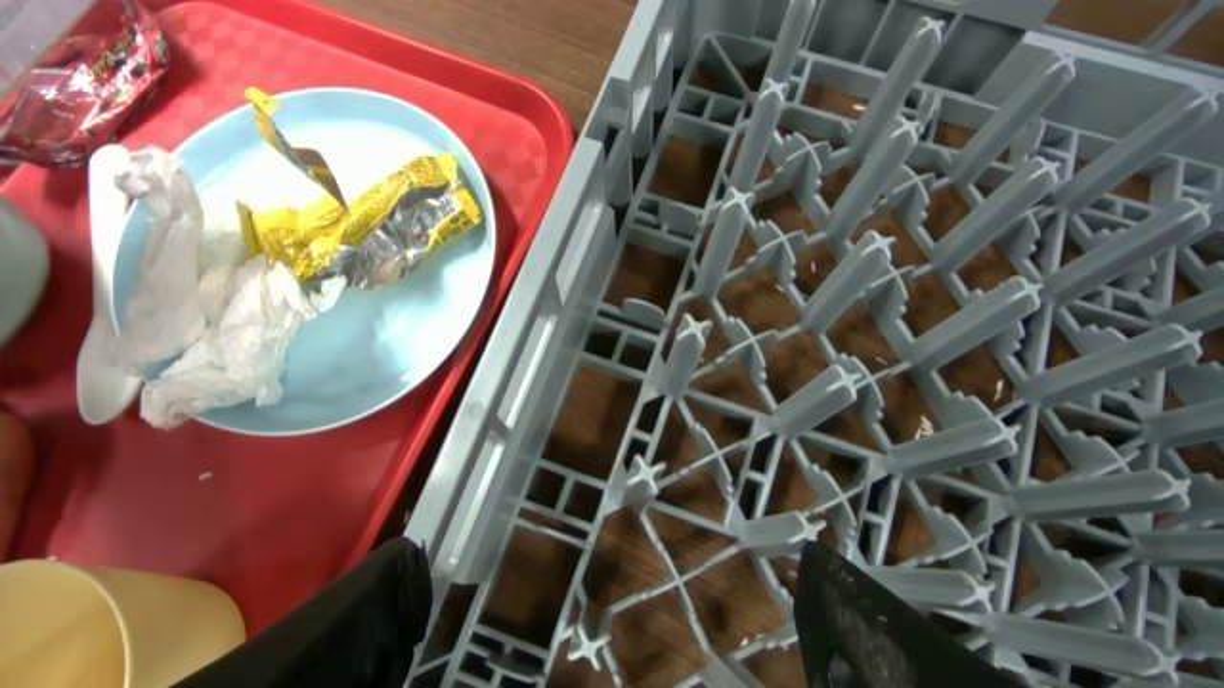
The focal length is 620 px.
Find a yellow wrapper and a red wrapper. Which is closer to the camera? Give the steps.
Yellow wrapper: pixel (364, 218), depth: about 28.5 cm
Red wrapper: pixel (79, 77), depth: about 33.0 cm
Depths: 28.5 < 33.0
Closer: yellow wrapper
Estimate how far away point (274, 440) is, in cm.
28.5
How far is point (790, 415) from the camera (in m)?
0.255
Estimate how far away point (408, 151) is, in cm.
32.3
